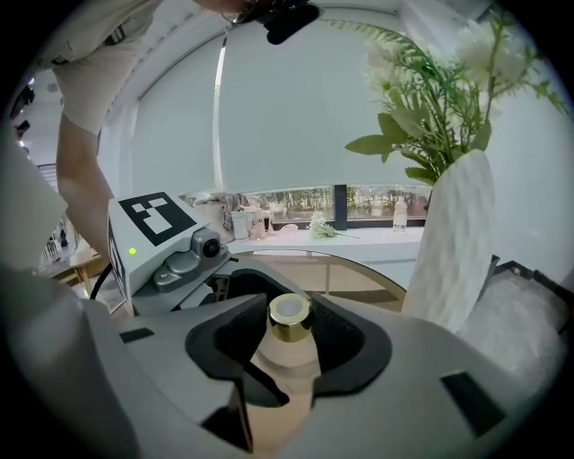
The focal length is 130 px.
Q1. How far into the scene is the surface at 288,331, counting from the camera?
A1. 8.4 centimetres

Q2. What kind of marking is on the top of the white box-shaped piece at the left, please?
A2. A black and white square marker

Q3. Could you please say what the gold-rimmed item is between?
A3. The black gripper jaws

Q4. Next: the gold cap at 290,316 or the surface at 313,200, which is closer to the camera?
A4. The gold cap at 290,316

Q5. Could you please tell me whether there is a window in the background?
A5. Yes, there is a window in the background.

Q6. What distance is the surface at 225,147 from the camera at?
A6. 81.9 centimetres

